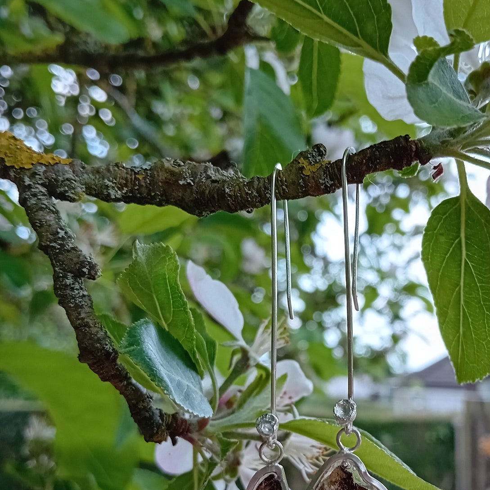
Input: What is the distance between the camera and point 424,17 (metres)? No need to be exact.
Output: 0.15 metres
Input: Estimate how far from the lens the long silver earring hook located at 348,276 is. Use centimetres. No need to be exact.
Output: 15 centimetres
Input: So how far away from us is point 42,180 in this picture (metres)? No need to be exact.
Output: 0.15 metres
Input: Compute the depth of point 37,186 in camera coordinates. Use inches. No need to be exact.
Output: 6 inches
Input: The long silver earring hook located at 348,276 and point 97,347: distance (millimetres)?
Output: 42 millimetres
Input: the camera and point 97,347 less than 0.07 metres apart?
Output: no
